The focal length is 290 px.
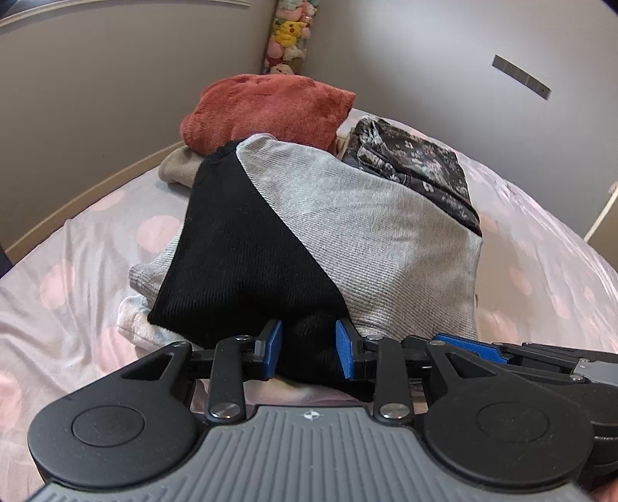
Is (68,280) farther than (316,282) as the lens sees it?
Yes

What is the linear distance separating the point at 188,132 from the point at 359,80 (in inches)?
62.93

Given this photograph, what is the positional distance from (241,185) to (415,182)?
24.0 centimetres

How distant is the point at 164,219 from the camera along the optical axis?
14.87 inches

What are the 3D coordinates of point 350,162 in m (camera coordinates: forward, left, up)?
(0.365, -0.053, 0.126)

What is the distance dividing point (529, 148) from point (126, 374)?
2.050 metres

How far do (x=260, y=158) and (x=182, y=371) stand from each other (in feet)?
0.717

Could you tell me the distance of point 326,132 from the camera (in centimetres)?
38.0

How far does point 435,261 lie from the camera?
0.704 ft

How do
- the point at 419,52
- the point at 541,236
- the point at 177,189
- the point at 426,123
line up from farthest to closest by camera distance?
the point at 426,123, the point at 419,52, the point at 541,236, the point at 177,189

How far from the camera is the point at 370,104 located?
5.452ft

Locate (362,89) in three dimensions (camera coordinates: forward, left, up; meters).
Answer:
(1.621, -0.341, 1.097)

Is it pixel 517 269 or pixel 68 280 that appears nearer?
pixel 68 280

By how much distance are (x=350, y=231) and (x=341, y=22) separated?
6.228ft

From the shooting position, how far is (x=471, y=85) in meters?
1.313

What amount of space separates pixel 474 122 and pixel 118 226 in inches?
73.33

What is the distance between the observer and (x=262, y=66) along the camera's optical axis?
1596 mm

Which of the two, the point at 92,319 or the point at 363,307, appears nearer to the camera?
the point at 363,307

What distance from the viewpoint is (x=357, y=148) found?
0.397m

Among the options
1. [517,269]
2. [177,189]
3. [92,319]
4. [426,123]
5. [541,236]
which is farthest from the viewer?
[426,123]

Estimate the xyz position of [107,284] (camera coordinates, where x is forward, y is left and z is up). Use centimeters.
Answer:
(28.0, 24.1, -3.2)

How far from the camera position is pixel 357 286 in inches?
6.71

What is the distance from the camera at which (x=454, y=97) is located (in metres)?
1.408
